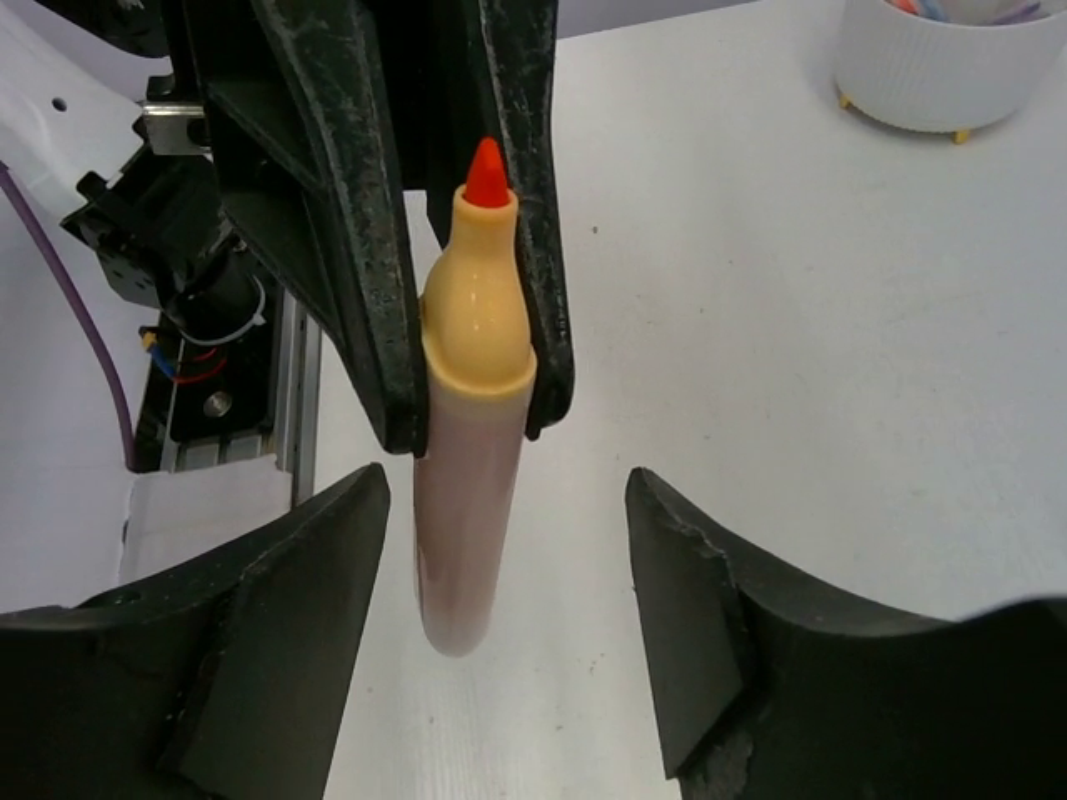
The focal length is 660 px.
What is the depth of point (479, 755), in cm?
32.3
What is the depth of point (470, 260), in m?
0.077
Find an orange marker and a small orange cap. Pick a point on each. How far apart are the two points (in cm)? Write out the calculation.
Orange marker: at (475, 320), depth ≈ 7.9 cm
Small orange cap: at (487, 182), depth ≈ 7.2 cm
Offset across the image ≈ 1.4 cm
Depth offset = 7.9 − 7.2 = 0.7 cm
Distance = √(offset across the image² + depth offset²) = √(1.4² + 0.7²) = 1.6 cm
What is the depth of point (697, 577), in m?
0.088
